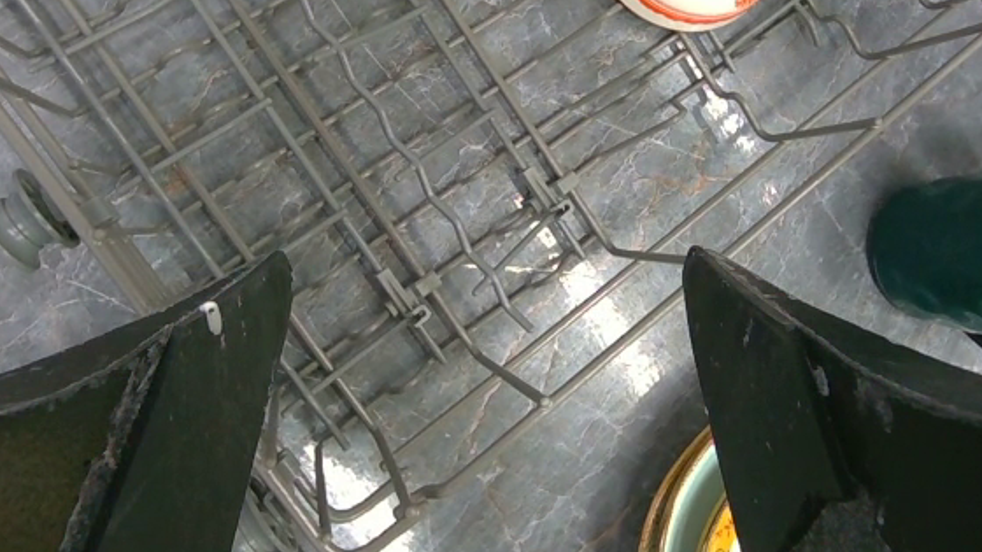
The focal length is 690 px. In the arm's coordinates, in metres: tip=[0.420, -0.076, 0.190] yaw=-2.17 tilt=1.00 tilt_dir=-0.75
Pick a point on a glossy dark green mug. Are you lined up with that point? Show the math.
Glossy dark green mug: pixel (958, 242)
Spot straight below the gripper: (402, 262)
Gap right in the picture ~ 0.271 m
Gap up in the picture ~ 0.007 m
Picture right, in the arm's axes = (cos(yaw), sin(yaw)) = (cos(-2.17), sin(-2.17)) = (-0.564, -0.826)
Picture up, in the arm's axes = (-sin(yaw), cos(yaw)) = (0.826, -0.564)
Move = gap right * picture right + gap up * picture up = 0.271 * (-0.564, -0.826) + 0.007 * (0.826, -0.564) = (-0.147, -0.228) m
Goal = tip + move = (0.420, -0.076) + (-0.147, -0.228) = (0.273, -0.304) m
Distance to move = sqrt((-0.147)**2 + (-0.228)**2) = 0.271 m
Lined up (within 0.02 m)? 0.271 >= 0.02, so no
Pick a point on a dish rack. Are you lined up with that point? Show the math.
Dish rack: pixel (263, 6)
Spot straight below the gripper: (402, 262)
Gap right in the picture ~ -0.065 m
Gap up in the picture ~ 0.116 m
Picture right, in the arm's axes = (cos(yaw), sin(yaw)) = (cos(-2.17), sin(-2.17)) = (-0.564, -0.826)
Picture up, in the arm's axes = (-sin(yaw), cos(yaw)) = (0.826, -0.564)
Move = gap right * picture right + gap up * picture up = -0.065 * (-0.564, -0.826) + 0.116 * (0.826, -0.564) = (0.132, -0.012) m
Goal = tip + move = (0.420, -0.076) + (0.132, -0.012) = (0.552, -0.088) m
Distance to move = sqrt(0.132**2 + (-0.012)**2) = 0.133 m
Lined up (within 0.02 m)? 0.133 >= 0.02, so no
